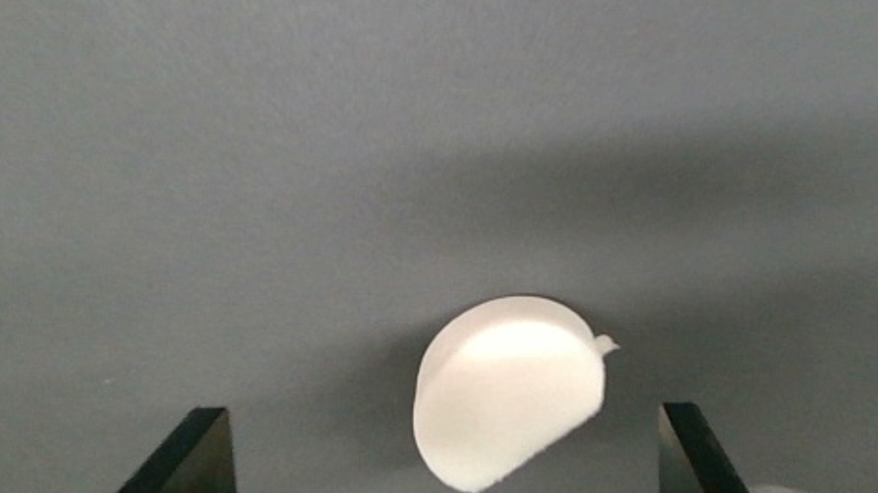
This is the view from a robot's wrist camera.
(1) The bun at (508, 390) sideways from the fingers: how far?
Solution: right 0.015 metres
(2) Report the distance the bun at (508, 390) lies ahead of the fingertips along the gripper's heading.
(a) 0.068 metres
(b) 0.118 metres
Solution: a
